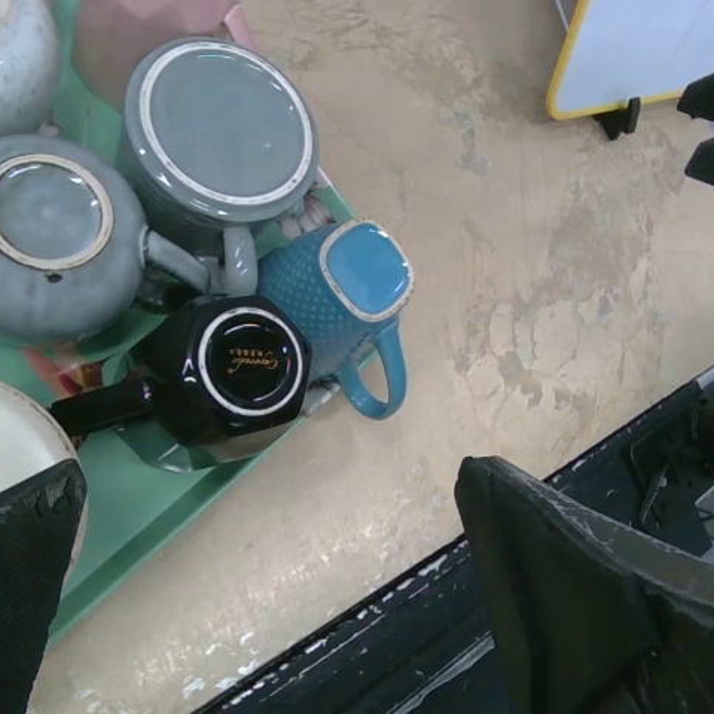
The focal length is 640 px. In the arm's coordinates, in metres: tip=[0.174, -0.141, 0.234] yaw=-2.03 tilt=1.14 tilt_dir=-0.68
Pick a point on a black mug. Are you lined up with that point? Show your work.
Black mug: at (243, 365)
Spot straight below the gripper: (127, 505)
Gap right in the image ~ 0.027 m
Gap up in the image ~ 0.054 m
Image right, in the arm's axes = (cos(yaw), sin(yaw)) = (cos(-2.03), sin(-2.03)) = (-0.443, -0.896)
Image up, in the arm's axes = (-sin(yaw), cos(yaw)) = (0.896, -0.443)
Move = gap right * image right + gap up * image up = 0.027 * (-0.443, -0.896) + 0.054 * (0.896, -0.443) = (0.036, -0.048) m
Target = tip + move = (0.174, -0.141) + (0.036, -0.048) = (0.210, -0.189) m
Distance to move = sqrt(0.036**2 + (-0.048)**2) = 0.060 m
Lined up (within 0.02 m)? 0.060 >= 0.02, so no
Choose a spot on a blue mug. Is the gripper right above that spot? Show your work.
Blue mug: at (339, 290)
Spot straight below the gripper: (127, 505)
Gap right in the image ~ 0.075 m
Gap up in the image ~ 0.097 m
Image right, in the arm's axes = (cos(yaw), sin(yaw)) = (cos(-2.03), sin(-2.03)) = (-0.443, -0.896)
Image up, in the arm's axes = (-sin(yaw), cos(yaw)) = (0.896, -0.443)
Move = gap right * image right + gap up * image up = 0.075 * (-0.443, -0.896) + 0.097 * (0.896, -0.443) = (0.054, -0.110) m
Target = tip + move = (0.174, -0.141) + (0.054, -0.110) = (0.228, -0.251) m
Distance to move = sqrt(0.054**2 + (-0.110)**2) = 0.123 m
Lined up (within 0.02 m)? 0.123 >= 0.02, so no
